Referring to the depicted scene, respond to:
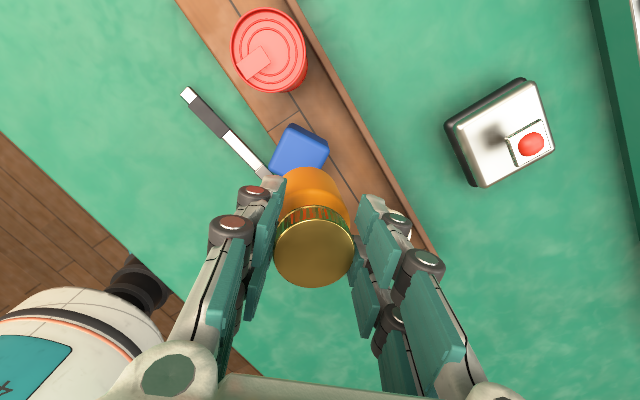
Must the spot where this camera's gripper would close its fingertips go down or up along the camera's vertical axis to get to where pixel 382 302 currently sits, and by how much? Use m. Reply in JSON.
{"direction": "down", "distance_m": 0.026}

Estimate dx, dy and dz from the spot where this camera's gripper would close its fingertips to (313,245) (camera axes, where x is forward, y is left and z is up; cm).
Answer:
(-0.2, 0.2, -0.4)

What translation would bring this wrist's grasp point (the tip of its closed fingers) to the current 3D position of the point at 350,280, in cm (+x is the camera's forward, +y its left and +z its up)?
(0.3, -1.9, -2.4)

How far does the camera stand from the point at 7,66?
0.976 ft

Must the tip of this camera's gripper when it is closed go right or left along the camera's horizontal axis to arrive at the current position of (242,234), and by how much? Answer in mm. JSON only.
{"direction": "left", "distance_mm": 24}

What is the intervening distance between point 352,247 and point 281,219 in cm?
4.4

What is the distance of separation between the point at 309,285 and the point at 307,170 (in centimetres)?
8.8

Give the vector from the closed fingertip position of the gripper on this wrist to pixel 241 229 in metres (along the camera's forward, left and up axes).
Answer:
(-0.057, 0.025, 0.011)

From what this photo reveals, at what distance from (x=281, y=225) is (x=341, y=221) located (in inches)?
1.33

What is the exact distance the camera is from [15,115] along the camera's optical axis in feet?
1.038

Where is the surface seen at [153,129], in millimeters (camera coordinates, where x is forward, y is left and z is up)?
(326, 201, 85)

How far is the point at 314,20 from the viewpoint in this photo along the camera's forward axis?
0.288 meters

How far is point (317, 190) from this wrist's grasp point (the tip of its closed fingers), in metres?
0.034

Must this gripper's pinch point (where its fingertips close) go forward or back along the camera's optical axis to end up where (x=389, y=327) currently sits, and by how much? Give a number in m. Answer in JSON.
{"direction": "back", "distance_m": 0.041}

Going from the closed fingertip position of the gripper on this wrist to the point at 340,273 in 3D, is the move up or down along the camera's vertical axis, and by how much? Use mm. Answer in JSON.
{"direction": "down", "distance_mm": 22}

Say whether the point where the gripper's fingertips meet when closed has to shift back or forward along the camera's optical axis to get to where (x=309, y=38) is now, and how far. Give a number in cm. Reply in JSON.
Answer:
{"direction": "forward", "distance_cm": 11.8}

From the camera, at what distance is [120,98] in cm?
31.2

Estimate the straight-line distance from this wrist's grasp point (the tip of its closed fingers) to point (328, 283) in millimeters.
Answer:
30

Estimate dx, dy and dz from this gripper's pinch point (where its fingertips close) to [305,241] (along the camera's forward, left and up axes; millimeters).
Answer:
(-3, 6, -2)

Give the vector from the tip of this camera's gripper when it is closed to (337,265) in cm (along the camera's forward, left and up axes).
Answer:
(0.5, -1.1, -1.7)
